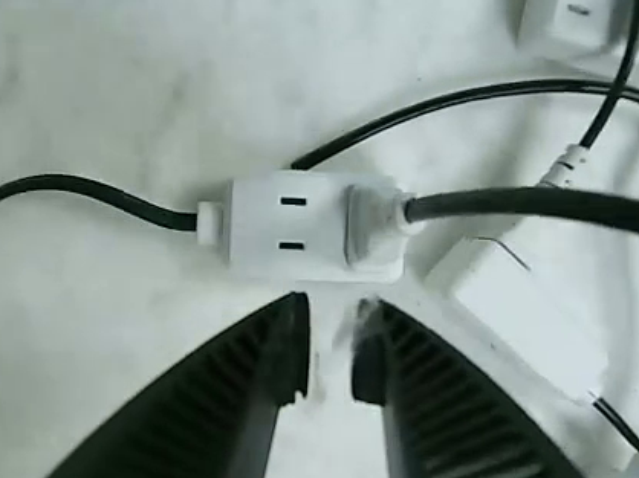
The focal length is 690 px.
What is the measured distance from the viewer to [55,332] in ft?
0.642

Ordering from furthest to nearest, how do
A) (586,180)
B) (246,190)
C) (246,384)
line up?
(586,180) > (246,190) > (246,384)

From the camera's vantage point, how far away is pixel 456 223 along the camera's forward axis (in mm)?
207

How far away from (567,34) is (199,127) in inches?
4.17

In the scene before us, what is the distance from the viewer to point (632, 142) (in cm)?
21.2

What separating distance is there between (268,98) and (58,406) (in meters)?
0.105

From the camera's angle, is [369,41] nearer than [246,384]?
No

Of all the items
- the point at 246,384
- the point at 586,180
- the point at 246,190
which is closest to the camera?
the point at 246,384

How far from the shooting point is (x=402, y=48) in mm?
205

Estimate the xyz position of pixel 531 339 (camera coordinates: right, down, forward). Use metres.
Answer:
(0.059, 0.028, 0.193)

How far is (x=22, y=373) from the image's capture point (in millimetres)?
195

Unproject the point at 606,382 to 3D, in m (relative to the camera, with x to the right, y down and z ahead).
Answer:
(0.086, 0.043, 0.209)

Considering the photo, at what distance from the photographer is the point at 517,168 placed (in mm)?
208

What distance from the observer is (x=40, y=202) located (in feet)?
0.642

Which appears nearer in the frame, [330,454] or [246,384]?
[246,384]

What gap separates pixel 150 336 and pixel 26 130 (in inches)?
2.64

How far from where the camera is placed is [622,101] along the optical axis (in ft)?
0.694

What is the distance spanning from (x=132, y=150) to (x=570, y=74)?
13.3 cm

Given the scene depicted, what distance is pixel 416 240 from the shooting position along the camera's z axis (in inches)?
8.08

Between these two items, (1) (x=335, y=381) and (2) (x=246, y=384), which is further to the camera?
(1) (x=335, y=381)

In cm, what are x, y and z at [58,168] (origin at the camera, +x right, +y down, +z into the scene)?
(-7.3, -2.0, 19.6)

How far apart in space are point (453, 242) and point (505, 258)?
19 millimetres

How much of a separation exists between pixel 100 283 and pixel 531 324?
4.77 inches
